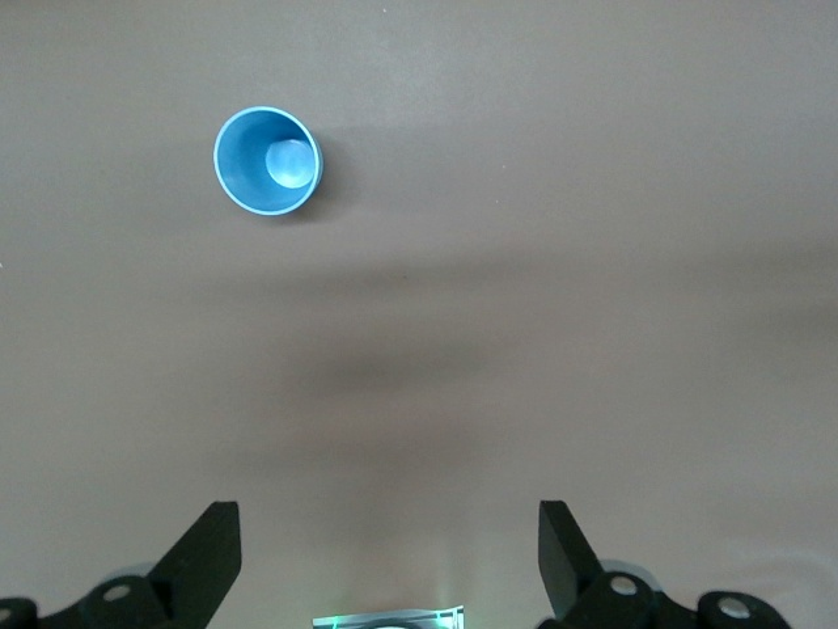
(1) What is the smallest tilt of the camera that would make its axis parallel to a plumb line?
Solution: 18 deg
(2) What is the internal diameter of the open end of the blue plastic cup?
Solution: 7.6 cm
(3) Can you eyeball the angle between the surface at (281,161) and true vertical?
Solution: 86 deg
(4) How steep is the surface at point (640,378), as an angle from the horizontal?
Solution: 0 deg
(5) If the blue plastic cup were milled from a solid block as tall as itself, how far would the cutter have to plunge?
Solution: 8.1 cm
